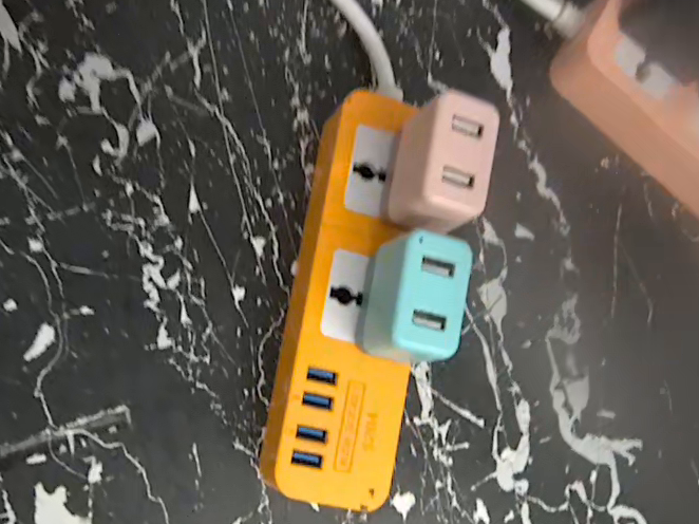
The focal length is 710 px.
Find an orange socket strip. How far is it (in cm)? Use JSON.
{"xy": [335, 411], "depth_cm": 27.9}
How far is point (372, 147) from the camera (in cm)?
28.8
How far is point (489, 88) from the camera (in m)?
0.341
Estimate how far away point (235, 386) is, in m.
0.299
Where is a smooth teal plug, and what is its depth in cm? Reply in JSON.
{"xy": [412, 314], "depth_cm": 24.3}
